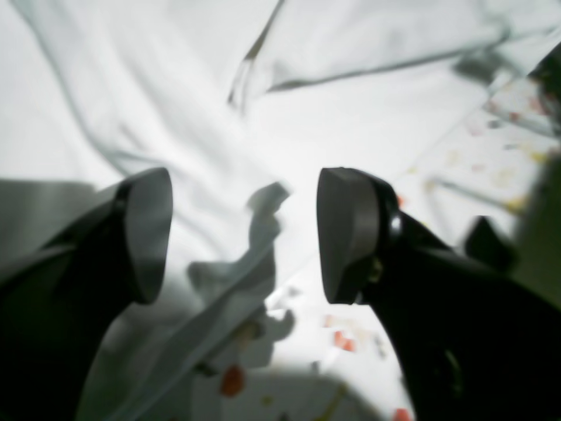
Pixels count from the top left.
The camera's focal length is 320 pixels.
Query: If you measured straight from the surface at <389, 396> to the surface at <397, 324> with a ruler, what would you get?
Result: approx. 0.120 m
Query: What's the range from the camera to the surface at <397, 324>?
Result: approx. 0.080 m
Query: Quick one: depth of the surface at <266, 228>?
Result: approx. 0.162 m
Query: Okay, the surface at <114, 19> versus the surface at <389, 396>: which one's closer to the camera?
Result: the surface at <114, 19>
